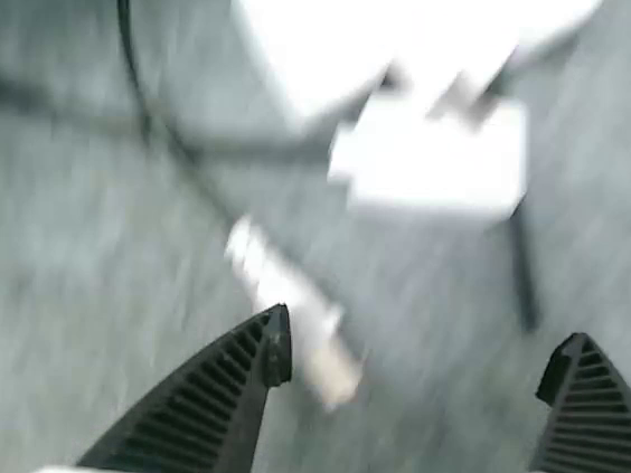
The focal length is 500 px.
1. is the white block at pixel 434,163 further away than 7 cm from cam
yep
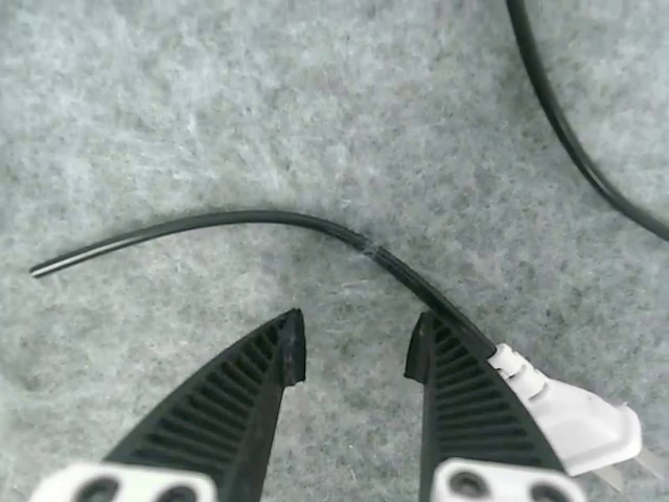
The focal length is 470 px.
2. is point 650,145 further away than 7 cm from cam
yep
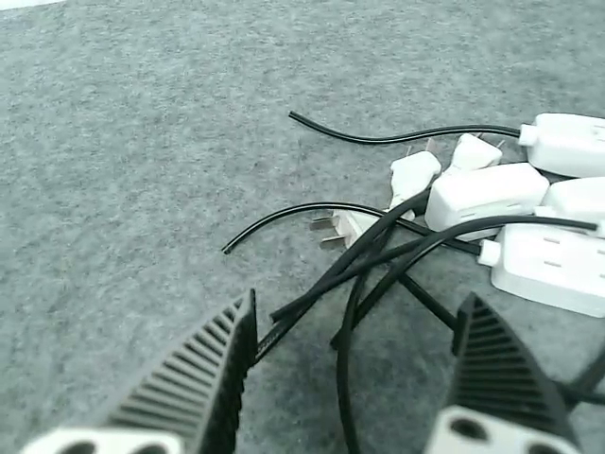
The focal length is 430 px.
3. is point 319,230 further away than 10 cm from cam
yep
